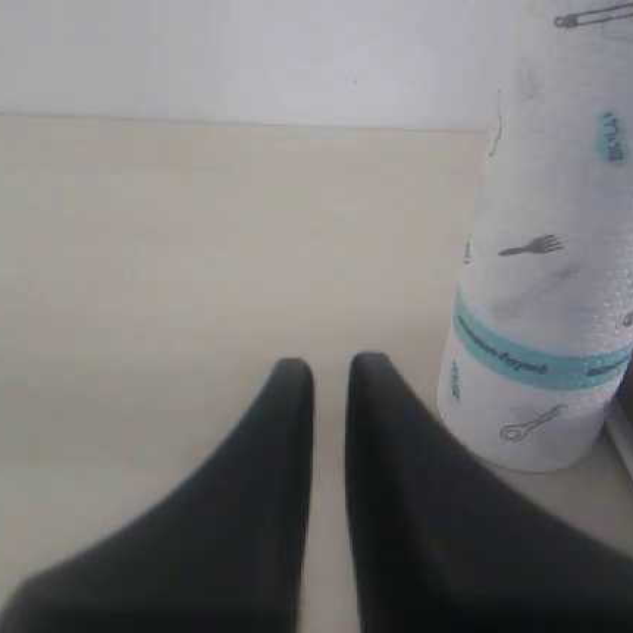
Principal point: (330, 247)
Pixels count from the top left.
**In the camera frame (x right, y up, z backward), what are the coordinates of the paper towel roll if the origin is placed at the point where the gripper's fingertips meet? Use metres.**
(0.089, 0.051, -0.140)

